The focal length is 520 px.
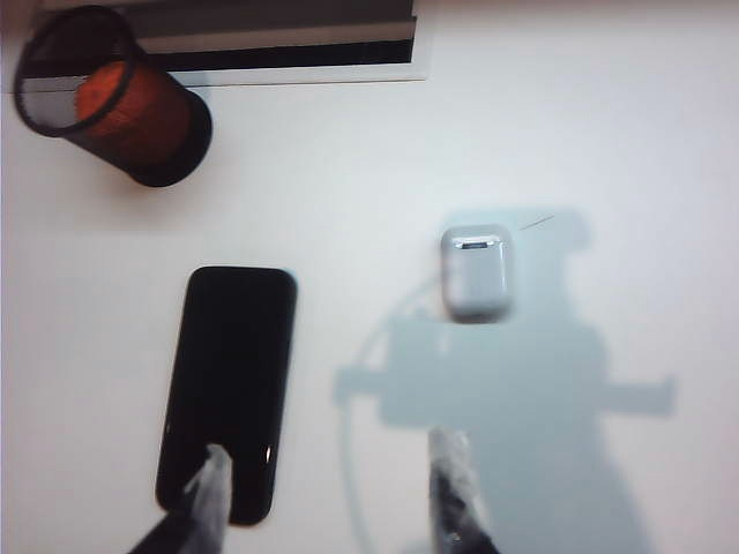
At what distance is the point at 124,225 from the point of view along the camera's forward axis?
0.417 m

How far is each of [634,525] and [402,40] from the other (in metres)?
0.347

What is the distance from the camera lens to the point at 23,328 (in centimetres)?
42.0

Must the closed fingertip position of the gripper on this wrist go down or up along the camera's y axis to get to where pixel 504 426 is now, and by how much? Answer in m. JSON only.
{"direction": "down", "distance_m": 0.053}

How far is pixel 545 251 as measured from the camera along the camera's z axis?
330 mm

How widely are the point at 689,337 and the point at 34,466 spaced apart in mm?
453

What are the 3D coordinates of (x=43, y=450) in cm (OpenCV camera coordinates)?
(-24.7, 13.0, 39.0)

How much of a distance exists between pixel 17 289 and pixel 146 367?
5.68 inches

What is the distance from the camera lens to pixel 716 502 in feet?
0.912

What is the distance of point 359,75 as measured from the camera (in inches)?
15.44

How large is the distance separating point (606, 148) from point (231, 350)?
27.8cm

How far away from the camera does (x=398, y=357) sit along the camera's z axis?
33.8 centimetres

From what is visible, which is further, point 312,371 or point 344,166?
point 344,166

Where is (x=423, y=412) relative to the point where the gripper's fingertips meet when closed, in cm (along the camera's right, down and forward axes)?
(3.8, 4.8, 23.1)

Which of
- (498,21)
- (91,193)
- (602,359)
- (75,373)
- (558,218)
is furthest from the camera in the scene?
(91,193)

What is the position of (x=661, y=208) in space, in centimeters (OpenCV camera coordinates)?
(17.2, -4.0, 31.8)

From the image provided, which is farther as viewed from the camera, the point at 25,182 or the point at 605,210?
the point at 25,182

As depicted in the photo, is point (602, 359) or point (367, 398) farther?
point (367, 398)

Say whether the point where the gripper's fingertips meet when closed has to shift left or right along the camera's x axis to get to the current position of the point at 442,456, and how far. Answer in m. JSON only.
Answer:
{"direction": "right", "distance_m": 0.049}

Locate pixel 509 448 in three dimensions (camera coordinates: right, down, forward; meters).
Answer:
(0.079, 0.102, 0.310)

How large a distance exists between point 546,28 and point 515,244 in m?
0.155

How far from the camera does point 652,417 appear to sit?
0.967 ft

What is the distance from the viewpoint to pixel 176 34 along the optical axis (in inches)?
17.63

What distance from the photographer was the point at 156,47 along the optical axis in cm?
45.0

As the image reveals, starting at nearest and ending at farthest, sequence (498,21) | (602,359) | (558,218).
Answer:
(602,359) < (558,218) < (498,21)

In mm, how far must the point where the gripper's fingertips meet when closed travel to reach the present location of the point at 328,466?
254

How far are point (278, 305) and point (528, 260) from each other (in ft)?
0.545
